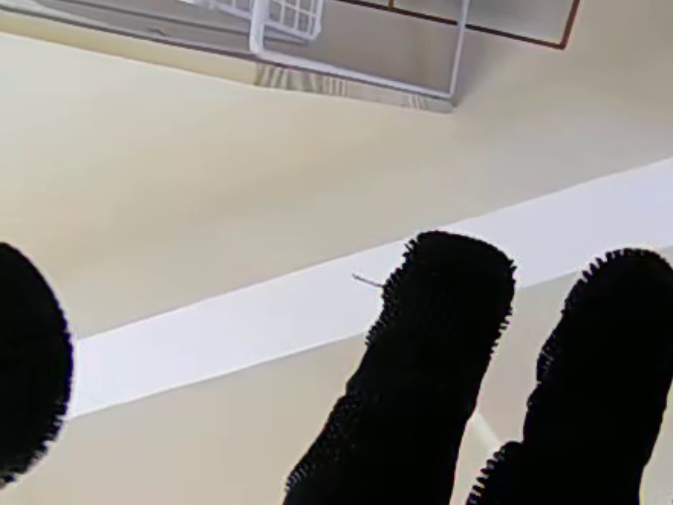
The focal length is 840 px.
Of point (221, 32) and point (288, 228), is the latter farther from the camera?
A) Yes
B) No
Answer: A
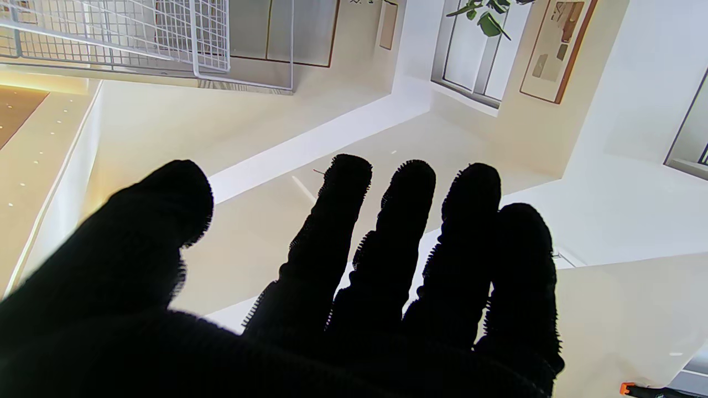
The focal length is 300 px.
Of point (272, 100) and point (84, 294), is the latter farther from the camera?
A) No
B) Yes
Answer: A
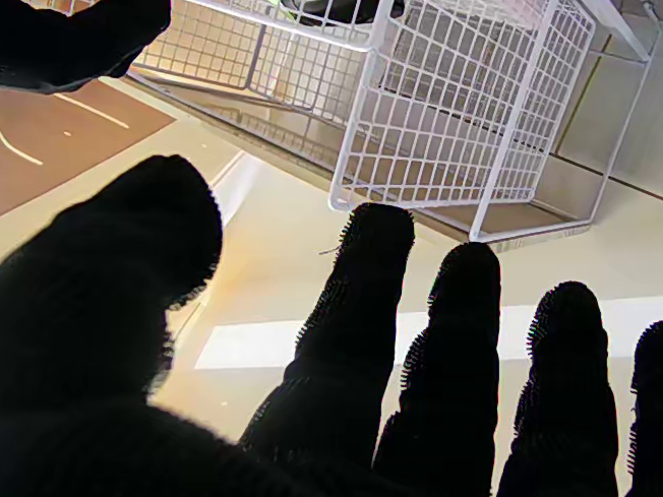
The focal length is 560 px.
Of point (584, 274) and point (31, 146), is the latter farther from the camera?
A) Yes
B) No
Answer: A
